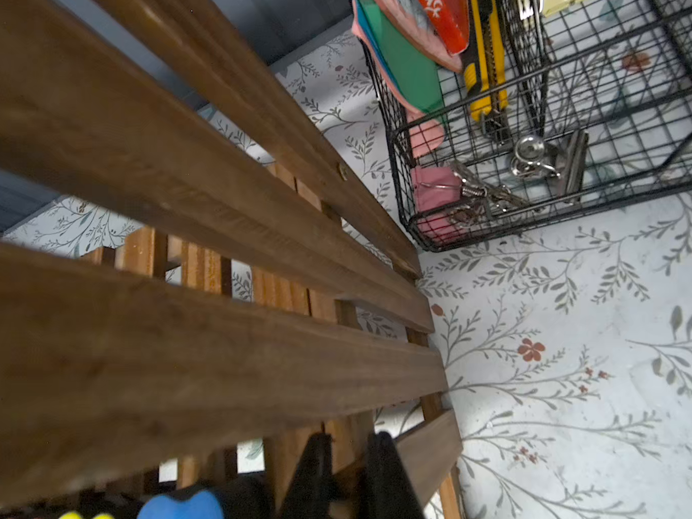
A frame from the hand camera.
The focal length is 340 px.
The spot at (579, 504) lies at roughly 19.4 cm from the camera.
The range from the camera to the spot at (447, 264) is 26.2 cm.
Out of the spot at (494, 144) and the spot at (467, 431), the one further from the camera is the spot at (494, 144).
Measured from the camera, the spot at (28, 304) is 4.2 cm away.
